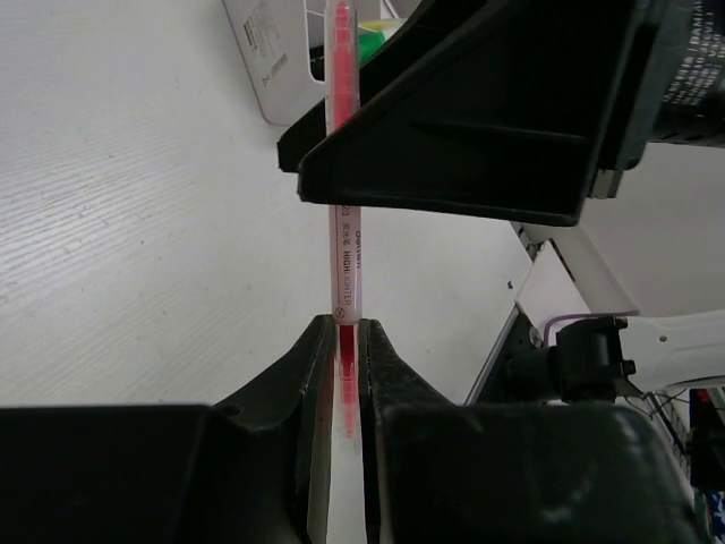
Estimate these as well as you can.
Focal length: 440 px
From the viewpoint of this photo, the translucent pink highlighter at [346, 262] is 14.0 cm away.
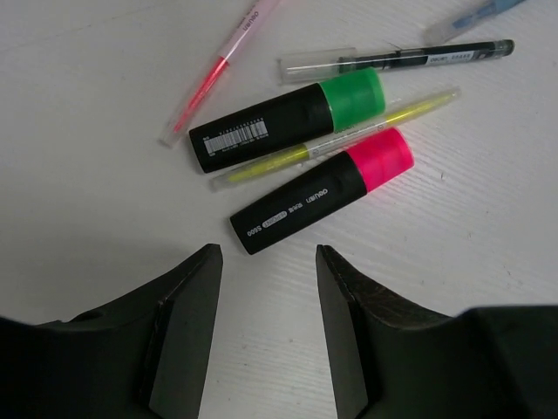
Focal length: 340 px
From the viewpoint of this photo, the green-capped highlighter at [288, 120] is 17.5 cm away.
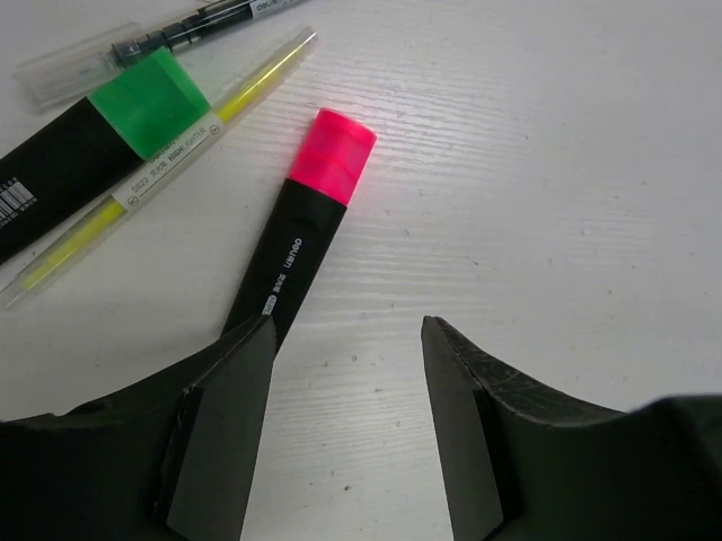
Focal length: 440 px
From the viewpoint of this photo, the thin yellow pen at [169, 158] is 16.2 cm away.
